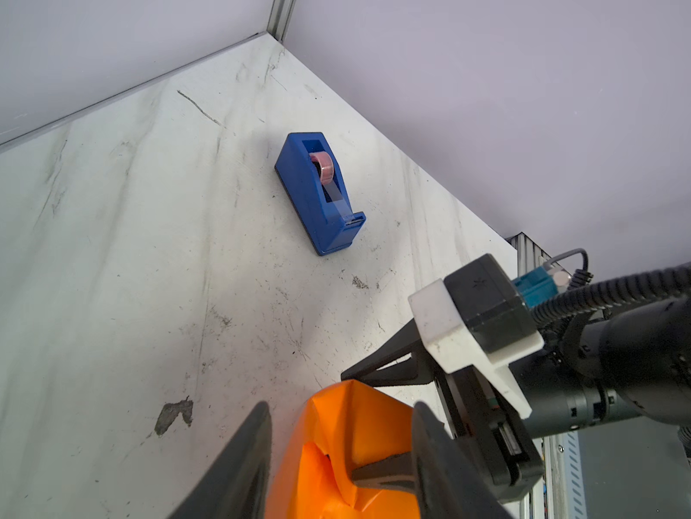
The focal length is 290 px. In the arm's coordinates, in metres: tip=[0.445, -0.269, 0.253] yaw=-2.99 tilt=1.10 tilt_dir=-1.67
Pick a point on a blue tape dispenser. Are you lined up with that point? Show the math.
Blue tape dispenser: at (307, 166)
Going straight down, the gripper lands at: (230, 449)
Offset right in the image ≈ 0.029 m
Offset up in the image ≈ 0.293 m
Image right, in the arm's axes = (cos(yaw), sin(yaw)) = (cos(-2.99), sin(-2.99)) = (-0.989, -0.151)
Image up, in the arm's axes = (-sin(yaw), cos(yaw)) = (0.151, -0.989)
Move = offset right × image right + offset up × image up = 0.029 × (-0.989, -0.151) + 0.293 × (0.151, -0.989) = (0.016, -0.294) m
New position = tip + move = (0.445, -0.269) + (0.016, -0.294) = (0.461, -0.563) m
Distance to move = √(0.016² + (-0.294)²) = 0.294 m
Lined up (within 0.02 m)? 0.294 ≥ 0.02, so no
